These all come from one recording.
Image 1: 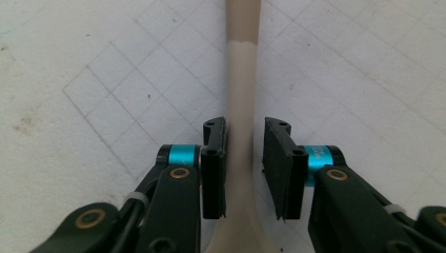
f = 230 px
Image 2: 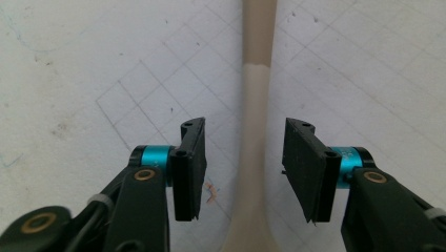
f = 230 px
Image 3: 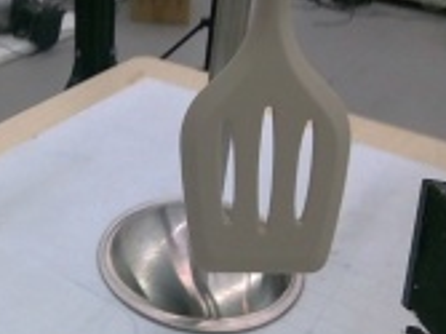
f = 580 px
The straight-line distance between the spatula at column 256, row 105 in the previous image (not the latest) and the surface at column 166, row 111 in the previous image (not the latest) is 5.4 cm.
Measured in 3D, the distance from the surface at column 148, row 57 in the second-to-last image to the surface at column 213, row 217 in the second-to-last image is 11.0 cm.
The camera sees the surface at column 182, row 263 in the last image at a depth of 41.7 cm.
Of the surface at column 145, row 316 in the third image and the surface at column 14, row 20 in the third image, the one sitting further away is the surface at column 14, row 20 in the third image.
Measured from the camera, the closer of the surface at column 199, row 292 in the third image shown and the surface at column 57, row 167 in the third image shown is the surface at column 199, row 292 in the third image shown.
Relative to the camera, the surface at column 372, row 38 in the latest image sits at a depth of 301.6 cm.
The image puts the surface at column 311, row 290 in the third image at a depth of 41.6 cm.
